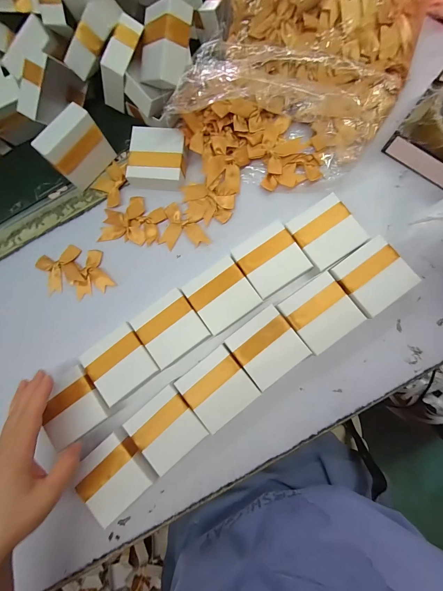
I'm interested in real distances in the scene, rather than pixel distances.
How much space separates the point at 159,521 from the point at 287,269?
32.5cm

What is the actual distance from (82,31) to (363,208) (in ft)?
1.254

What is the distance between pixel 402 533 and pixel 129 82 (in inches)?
20.79

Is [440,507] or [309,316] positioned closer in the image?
[309,316]

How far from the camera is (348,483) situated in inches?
12.44

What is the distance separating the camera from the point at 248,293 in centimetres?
30.6

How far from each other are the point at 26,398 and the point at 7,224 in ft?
0.826

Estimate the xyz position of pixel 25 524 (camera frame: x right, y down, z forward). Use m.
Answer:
(-0.170, 0.198, 0.229)

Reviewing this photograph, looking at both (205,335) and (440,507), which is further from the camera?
(440,507)

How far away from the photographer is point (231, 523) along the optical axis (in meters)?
0.272

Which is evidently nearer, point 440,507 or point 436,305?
point 436,305

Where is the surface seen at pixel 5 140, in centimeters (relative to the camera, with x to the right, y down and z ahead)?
(-30.3, -21.7, 37.0)

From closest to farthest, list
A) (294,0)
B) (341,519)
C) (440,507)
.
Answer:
1. (341,519)
2. (294,0)
3. (440,507)

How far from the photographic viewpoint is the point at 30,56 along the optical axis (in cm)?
29.7

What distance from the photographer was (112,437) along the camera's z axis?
297mm

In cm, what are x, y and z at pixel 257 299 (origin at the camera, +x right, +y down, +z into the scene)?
(4.1, 0.5, 30.4)

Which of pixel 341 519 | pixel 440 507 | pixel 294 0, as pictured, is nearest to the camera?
pixel 341 519

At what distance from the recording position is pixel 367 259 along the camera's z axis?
11.74 inches

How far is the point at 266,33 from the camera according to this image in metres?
0.308

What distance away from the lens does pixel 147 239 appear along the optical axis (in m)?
0.347

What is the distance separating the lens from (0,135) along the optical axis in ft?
1.184

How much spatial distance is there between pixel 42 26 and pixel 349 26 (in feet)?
1.121

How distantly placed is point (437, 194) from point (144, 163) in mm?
370
